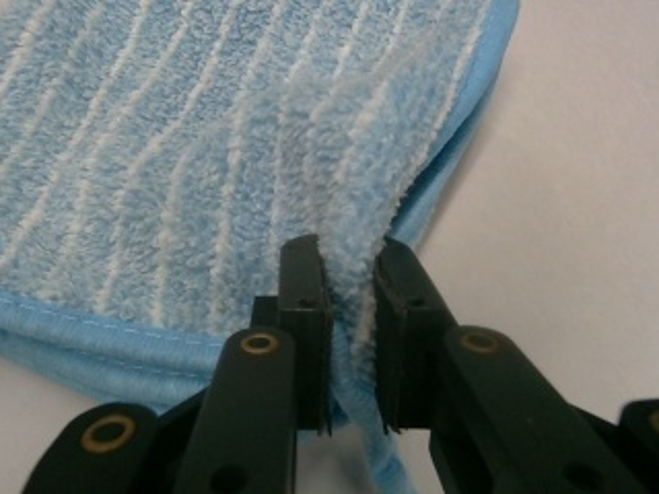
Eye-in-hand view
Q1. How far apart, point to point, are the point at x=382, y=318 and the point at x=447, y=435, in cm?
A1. 1.9 centimeters

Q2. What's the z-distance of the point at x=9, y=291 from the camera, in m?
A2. 0.089 meters

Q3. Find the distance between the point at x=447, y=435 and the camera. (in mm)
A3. 63 millimeters

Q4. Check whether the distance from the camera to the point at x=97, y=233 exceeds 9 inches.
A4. no

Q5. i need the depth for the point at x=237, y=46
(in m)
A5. 0.126 meters

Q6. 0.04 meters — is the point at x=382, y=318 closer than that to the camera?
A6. no

